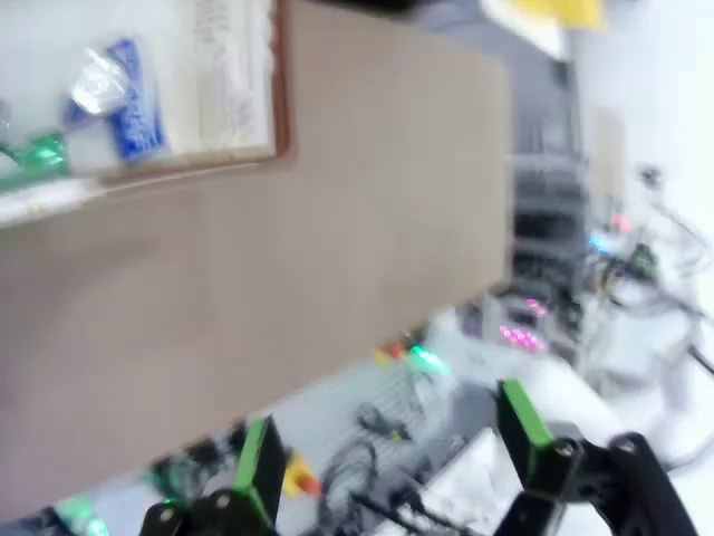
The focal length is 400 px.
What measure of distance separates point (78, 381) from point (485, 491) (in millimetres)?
1141

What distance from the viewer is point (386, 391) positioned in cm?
98.0

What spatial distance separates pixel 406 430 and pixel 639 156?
383.8 centimetres

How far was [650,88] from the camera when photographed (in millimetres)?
2929

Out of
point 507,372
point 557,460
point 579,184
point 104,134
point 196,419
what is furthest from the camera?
point 579,184

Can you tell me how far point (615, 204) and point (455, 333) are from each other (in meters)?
2.385

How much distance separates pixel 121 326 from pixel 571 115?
15.060 ft

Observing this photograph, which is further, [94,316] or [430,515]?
[430,515]

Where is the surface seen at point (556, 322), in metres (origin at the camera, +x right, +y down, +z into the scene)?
(1.372, 0.327, 2.569)

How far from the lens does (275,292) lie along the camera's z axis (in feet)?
1.776

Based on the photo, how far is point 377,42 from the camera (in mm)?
584

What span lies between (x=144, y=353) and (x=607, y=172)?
112.88 inches

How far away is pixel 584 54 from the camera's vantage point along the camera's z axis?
3.393m

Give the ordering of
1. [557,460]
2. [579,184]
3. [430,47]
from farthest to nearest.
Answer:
[579,184], [430,47], [557,460]

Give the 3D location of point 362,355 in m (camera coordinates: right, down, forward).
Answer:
(0.006, 0.140, 0.690)

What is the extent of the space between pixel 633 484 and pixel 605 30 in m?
4.697

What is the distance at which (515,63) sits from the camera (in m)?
2.732

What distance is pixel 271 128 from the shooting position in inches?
11.06

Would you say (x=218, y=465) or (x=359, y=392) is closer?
(x=218, y=465)

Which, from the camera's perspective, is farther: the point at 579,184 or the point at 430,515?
the point at 579,184

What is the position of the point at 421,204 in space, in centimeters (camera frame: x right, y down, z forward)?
(11.5, -12.9, 73.1)

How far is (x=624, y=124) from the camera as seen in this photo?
10.785 feet

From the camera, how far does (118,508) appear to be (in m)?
0.464
